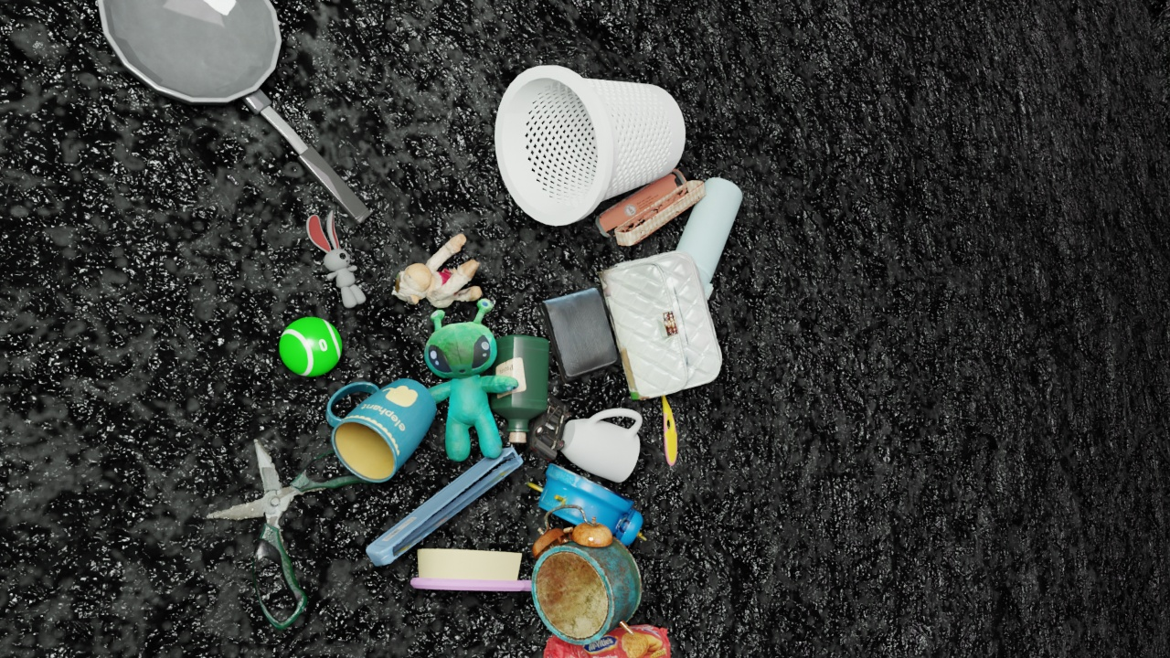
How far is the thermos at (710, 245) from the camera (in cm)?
125.5
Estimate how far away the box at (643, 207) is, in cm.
122.6
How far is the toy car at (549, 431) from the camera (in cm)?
107.7
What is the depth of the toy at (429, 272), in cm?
101.3
